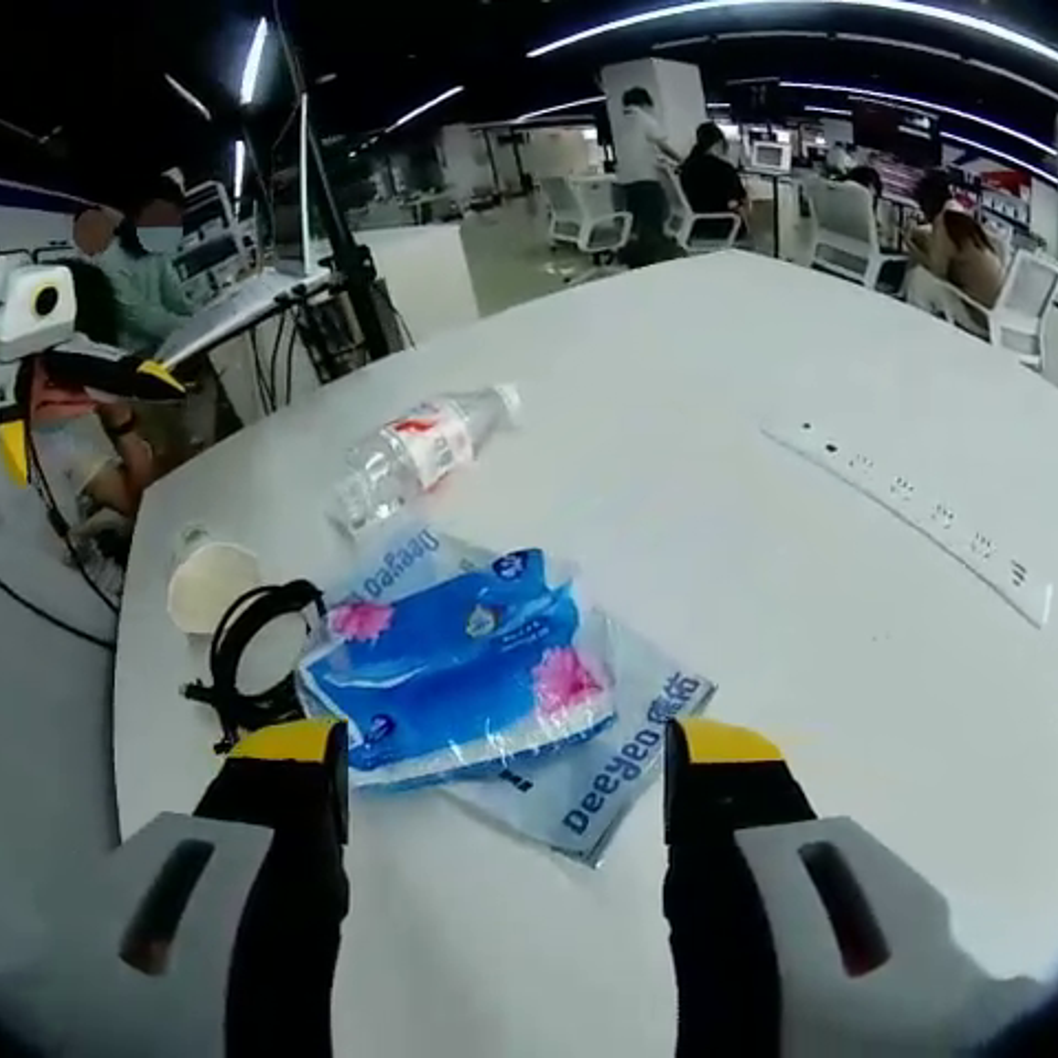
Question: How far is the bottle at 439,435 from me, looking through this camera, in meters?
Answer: That's 0.338 meters.

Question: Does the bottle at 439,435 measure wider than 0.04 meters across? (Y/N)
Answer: Y

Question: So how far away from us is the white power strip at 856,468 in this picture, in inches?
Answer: Estimated at 11.1 inches.

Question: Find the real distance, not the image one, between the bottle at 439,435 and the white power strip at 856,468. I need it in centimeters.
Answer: roughly 32.7 centimeters

